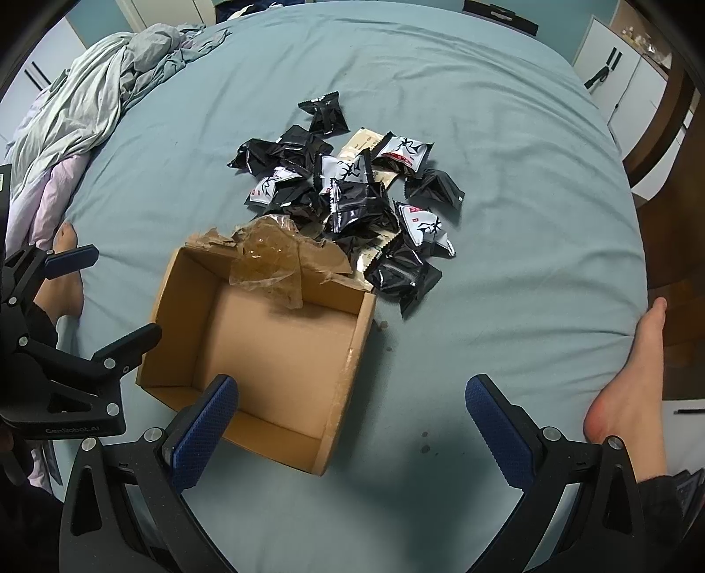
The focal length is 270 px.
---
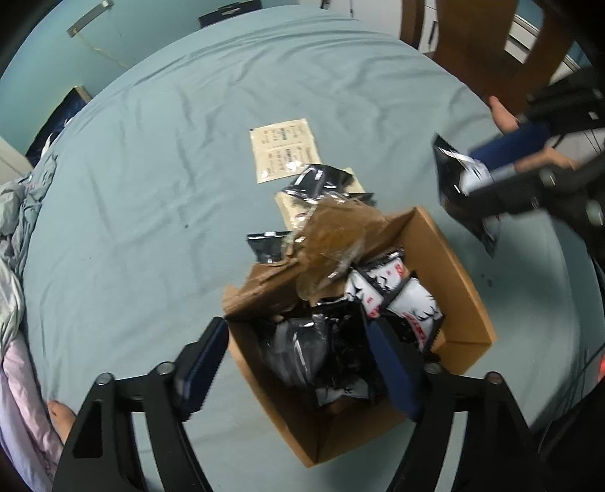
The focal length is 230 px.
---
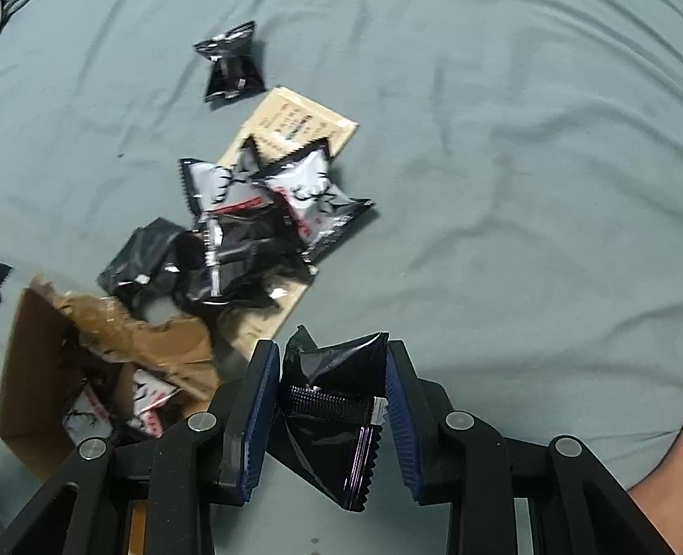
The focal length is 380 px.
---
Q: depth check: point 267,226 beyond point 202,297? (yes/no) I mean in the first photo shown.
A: no
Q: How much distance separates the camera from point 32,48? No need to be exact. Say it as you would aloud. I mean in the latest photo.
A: three hundred five millimetres
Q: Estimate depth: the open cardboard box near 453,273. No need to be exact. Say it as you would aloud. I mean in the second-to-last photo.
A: one hundred forty-nine millimetres
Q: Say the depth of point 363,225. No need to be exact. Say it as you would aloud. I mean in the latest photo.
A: two hundred twenty-seven millimetres
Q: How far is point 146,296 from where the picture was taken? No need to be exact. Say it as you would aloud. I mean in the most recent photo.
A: two hundred six millimetres
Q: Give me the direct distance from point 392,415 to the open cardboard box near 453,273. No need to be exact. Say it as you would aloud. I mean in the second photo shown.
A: one hundred fifteen millimetres
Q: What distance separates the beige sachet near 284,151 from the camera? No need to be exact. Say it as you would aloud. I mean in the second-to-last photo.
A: two hundred sixty-six millimetres
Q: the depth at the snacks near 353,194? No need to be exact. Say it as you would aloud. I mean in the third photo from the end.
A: two hundred forty-five millimetres
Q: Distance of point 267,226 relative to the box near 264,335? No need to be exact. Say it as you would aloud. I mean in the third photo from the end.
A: one hundred eighteen millimetres
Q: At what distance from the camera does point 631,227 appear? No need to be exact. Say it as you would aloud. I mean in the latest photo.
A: two hundred eleven millimetres
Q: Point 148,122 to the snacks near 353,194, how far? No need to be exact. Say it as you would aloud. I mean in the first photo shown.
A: five hundred twenty-nine millimetres
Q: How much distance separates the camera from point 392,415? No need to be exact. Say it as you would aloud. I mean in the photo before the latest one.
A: one hundred twenty-nine millimetres
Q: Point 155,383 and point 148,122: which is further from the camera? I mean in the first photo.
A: point 148,122
